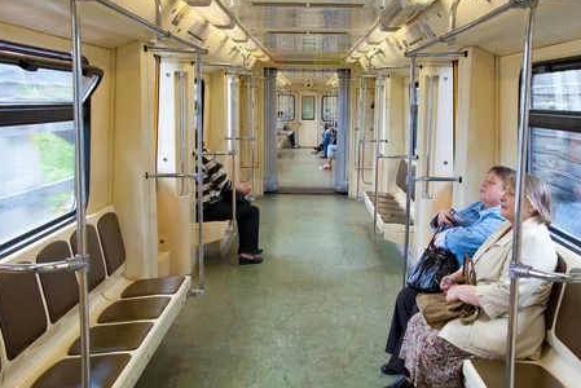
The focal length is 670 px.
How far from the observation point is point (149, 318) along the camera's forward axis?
4.20 meters

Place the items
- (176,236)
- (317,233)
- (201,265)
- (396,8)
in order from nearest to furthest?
(201,265) < (396,8) < (176,236) < (317,233)

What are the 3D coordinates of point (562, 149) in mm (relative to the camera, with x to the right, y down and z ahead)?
(1734, -285, 4206)

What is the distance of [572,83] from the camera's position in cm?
398

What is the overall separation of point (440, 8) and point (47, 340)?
3.52 metres

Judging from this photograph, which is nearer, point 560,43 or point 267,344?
point 560,43

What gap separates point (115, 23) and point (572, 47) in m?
2.75

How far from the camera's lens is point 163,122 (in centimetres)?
654

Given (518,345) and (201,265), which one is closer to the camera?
(518,345)

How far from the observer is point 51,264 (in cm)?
219

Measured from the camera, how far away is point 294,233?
9377mm

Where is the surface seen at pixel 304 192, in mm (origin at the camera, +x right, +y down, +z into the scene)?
(298, -38, 13873)

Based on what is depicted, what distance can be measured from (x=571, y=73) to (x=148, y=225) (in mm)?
3300

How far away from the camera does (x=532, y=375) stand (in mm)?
3292

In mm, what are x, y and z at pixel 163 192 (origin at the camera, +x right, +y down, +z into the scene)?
(-1253, -18, 6678)

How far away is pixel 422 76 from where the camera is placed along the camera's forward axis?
20.9ft

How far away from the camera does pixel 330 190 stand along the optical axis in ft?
46.1

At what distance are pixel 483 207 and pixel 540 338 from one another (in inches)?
48.9

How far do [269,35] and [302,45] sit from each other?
1.62 m

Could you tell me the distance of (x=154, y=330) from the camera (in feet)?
13.1

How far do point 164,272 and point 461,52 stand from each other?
11.3 ft

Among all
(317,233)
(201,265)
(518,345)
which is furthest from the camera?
(317,233)
